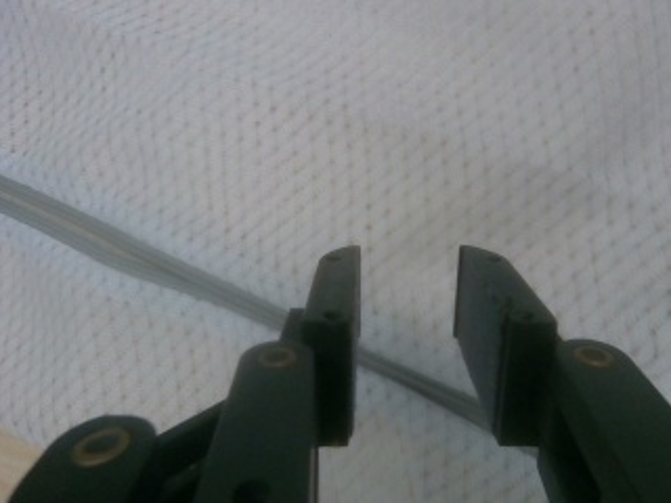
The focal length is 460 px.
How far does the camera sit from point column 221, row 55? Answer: In camera coordinates, point column 221, row 55 has a depth of 17.8 cm.
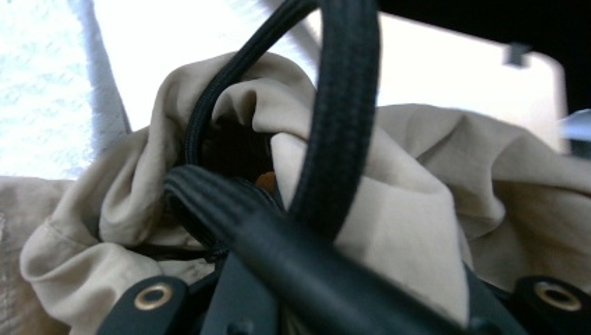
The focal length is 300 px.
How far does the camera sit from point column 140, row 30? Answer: In camera coordinates, point column 140, row 30 has a depth of 33.3 cm.
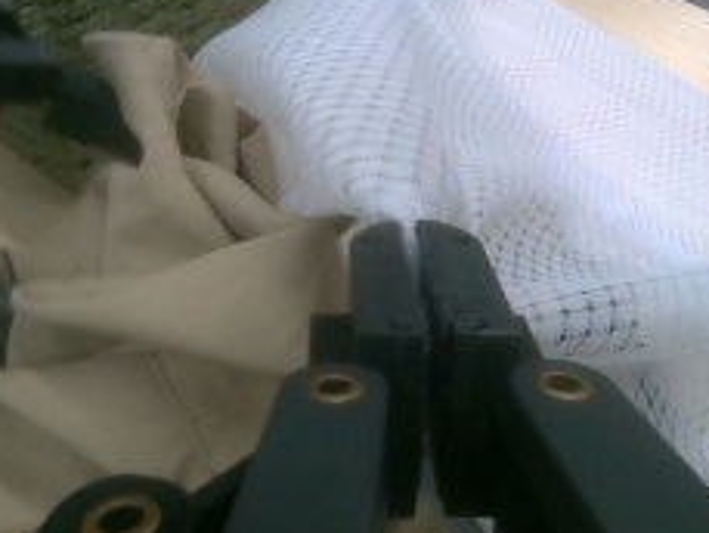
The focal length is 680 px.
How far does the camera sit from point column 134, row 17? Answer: In camera coordinates, point column 134, row 17 has a depth of 29.0 cm.
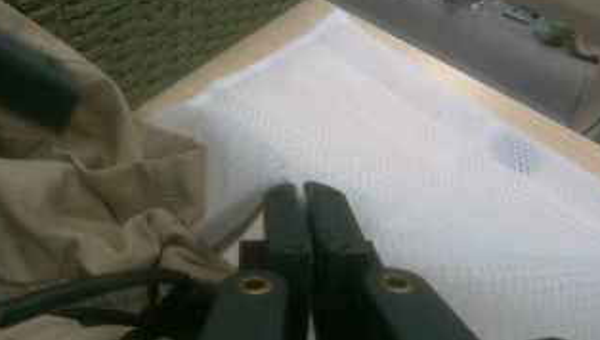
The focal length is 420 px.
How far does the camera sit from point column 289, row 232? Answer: In camera coordinates, point column 289, row 232 has a depth of 8.3 cm.
